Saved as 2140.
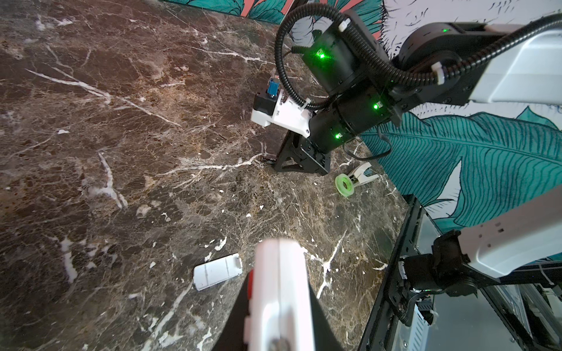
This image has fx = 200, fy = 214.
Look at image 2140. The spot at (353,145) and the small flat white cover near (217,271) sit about 50.0 cm from each other.
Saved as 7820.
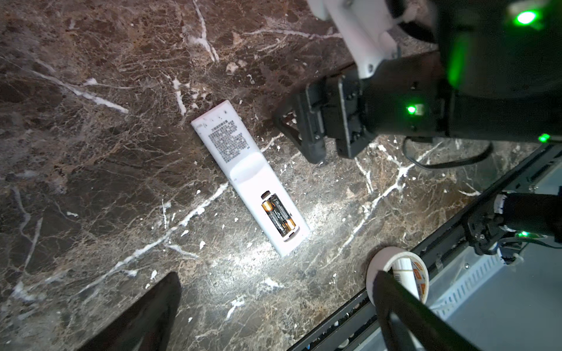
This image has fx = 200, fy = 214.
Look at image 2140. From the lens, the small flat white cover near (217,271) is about 24.8 cm away.
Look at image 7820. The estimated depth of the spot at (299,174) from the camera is 26.5 cm.
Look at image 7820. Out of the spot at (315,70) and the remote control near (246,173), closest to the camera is the remote control near (246,173).
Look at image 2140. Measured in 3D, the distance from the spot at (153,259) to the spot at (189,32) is 41.5 cm.
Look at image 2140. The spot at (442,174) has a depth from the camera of 59.7 cm.
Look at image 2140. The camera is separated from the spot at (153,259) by 22.1 cm.
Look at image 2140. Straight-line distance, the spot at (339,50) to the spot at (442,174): 59.8 cm.
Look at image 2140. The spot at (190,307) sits 22.0 cm from the camera.
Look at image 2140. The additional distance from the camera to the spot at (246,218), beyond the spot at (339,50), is 8.8 cm.
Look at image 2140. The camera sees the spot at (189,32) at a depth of 41.6 cm.
